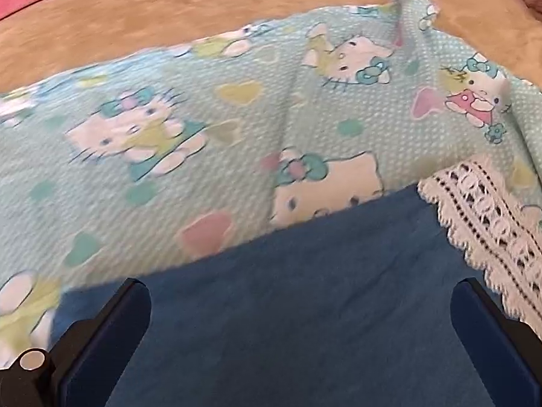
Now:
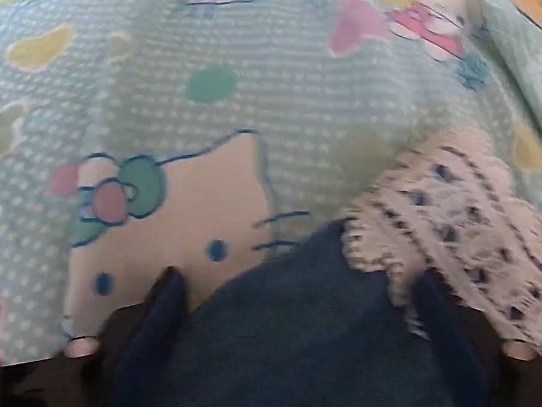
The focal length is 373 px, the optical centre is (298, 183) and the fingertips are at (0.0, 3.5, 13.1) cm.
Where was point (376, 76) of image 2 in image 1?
[437, 132]
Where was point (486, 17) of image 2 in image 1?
[511, 99]
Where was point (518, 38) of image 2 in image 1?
[529, 112]
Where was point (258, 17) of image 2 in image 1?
[373, 94]
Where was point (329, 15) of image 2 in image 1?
[413, 96]
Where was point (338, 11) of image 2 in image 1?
[418, 94]
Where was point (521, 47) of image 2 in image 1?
[529, 118]
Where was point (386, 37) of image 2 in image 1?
[445, 111]
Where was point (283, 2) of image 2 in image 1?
[387, 86]
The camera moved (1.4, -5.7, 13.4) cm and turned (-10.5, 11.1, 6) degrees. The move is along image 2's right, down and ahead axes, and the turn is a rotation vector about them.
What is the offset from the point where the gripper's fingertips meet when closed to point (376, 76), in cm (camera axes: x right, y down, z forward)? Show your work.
Match in image 1: (437, 132)
Lens distortion: too large to triangulate
Estimated depth ≈ 15.4 cm
Right of the camera ≈ 3.4 cm
Down from the camera ≈ -4.6 cm
From the fingertips = (right, down, depth) − fingertips = (3.4, -4.6, 15.4) − (0.0, 3.5, 13.1) = (3.4, -8.1, 2.3) cm
Would the fingertips close on that exact spot? no
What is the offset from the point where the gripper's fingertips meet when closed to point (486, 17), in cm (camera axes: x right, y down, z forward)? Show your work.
Match in image 1: (511, 99)
Lens distortion: too large to triangulate
Estimated depth ≈ 21.4 cm
Right of the camera ≈ 12.9 cm
Down from the camera ≈ -11.3 cm
From the fingertips = (right, down, depth) − fingertips = (12.9, -11.3, 21.4) − (0.0, 3.5, 13.1) = (12.9, -14.8, 8.3) cm
Would the fingertips close on that exact spot? no
